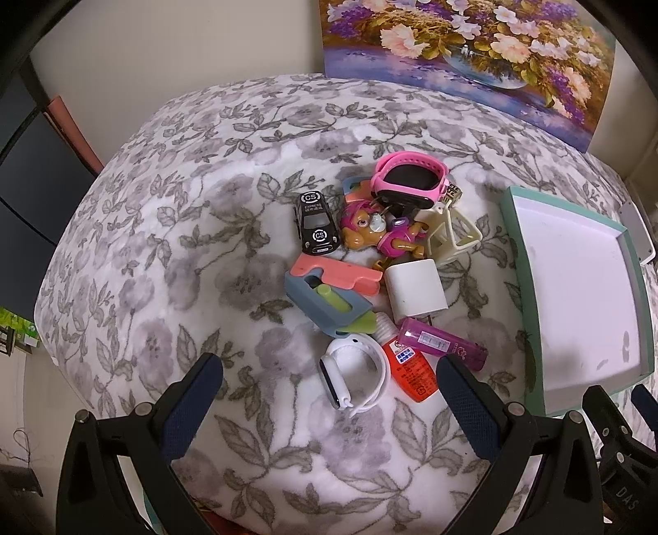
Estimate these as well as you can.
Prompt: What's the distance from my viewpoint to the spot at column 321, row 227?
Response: about 20.2 centimetres

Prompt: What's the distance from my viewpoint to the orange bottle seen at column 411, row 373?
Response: about 16.1 centimetres

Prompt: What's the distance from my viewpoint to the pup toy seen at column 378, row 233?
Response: about 19.9 centimetres

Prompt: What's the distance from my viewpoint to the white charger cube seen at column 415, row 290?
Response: about 17.7 centimetres

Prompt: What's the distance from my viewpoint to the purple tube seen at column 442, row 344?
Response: about 16.3 centimetres

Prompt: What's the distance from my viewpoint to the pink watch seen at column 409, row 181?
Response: about 18.7 centimetres

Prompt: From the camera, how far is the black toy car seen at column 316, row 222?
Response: about 20.4 centimetres

